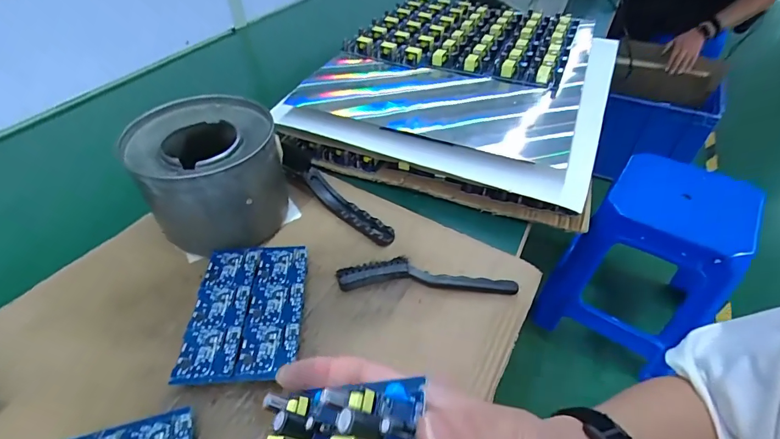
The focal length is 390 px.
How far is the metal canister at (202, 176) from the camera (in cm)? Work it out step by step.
Edge pixels: (118, 155), (281, 155)
Physical size across the view ≈ 17.2 cm
Size in the image = 281 - 118 = 163 px
Distance from the camera = focal length * physical size / size in the image = 390 * 17.2 / 163 = 41.2 cm
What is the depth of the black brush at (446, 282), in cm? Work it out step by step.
Edge pixels: (335, 276), (513, 280)
Physical size across the view ≈ 17.5 cm
Size in the image = sqrt((513 - 335)^2 + (280 - 276)^2) = 178 px
Distance from the camera = focal length * physical size / size in the image = 390 * 17.5 / 178 = 38.3 cm
